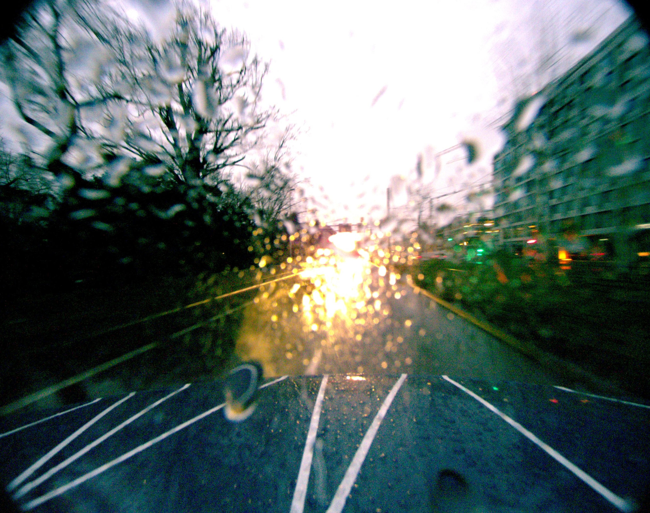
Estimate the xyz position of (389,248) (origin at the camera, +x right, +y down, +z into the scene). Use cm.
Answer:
(826, -107, 2975)

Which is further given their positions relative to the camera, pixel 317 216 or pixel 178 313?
pixel 317 216

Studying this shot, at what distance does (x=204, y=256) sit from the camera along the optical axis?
11998mm

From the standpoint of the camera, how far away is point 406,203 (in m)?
15.8

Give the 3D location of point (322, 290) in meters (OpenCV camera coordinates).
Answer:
(-0.13, 1.69, 11.59)

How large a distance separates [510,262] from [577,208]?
2837 centimetres

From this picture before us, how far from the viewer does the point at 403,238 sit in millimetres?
24546

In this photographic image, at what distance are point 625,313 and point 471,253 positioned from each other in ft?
250

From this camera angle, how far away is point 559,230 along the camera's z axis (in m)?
41.4

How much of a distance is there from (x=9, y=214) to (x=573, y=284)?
740 inches

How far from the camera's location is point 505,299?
7.24 meters

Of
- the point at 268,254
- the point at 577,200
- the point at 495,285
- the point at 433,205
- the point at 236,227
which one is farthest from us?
the point at 577,200

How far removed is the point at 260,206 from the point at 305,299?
14210 mm

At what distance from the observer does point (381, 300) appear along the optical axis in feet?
27.2

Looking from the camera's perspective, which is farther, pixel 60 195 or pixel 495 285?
pixel 495 285

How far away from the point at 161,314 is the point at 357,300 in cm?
639

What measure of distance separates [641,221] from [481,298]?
42145mm

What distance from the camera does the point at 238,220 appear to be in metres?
19.0

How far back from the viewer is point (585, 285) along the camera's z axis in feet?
30.6

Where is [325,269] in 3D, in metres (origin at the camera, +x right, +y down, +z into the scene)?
(-0.01, 0.73, 13.06)

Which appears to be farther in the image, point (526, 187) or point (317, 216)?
point (526, 187)

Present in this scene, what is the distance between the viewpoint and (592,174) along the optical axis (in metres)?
35.3

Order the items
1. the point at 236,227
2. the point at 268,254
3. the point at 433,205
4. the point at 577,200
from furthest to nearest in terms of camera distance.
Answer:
the point at 577,200 → the point at 268,254 → the point at 236,227 → the point at 433,205
